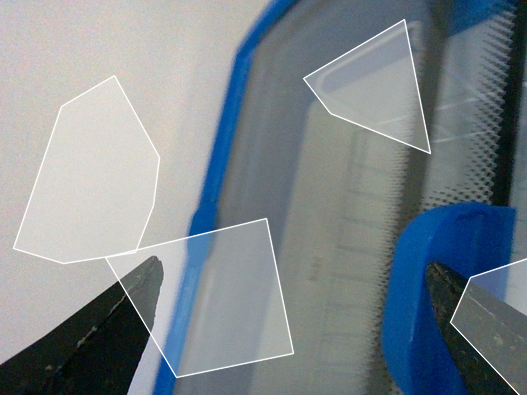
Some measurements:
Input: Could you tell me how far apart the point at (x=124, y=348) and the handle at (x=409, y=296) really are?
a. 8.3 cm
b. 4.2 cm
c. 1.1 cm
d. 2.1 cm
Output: a. 8.3 cm
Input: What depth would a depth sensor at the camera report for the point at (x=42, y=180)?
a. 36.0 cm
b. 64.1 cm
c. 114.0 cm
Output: a. 36.0 cm
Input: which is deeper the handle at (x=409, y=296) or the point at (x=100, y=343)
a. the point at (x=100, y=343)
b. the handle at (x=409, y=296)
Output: b. the handle at (x=409, y=296)
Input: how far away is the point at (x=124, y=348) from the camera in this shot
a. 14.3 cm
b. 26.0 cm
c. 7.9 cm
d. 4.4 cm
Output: c. 7.9 cm
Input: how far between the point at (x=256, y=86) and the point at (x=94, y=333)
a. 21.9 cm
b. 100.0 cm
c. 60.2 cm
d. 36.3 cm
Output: d. 36.3 cm
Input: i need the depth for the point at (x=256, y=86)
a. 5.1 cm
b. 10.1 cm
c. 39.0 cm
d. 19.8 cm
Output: c. 39.0 cm
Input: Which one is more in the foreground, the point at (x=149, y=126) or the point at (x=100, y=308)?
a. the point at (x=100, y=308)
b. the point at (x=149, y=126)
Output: a. the point at (x=100, y=308)
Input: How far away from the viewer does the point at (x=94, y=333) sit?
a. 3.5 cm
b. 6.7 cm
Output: b. 6.7 cm
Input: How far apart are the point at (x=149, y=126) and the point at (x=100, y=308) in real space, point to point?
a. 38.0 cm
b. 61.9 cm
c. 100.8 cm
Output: a. 38.0 cm
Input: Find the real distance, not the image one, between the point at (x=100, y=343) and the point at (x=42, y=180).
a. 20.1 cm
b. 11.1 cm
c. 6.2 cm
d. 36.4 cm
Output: d. 36.4 cm
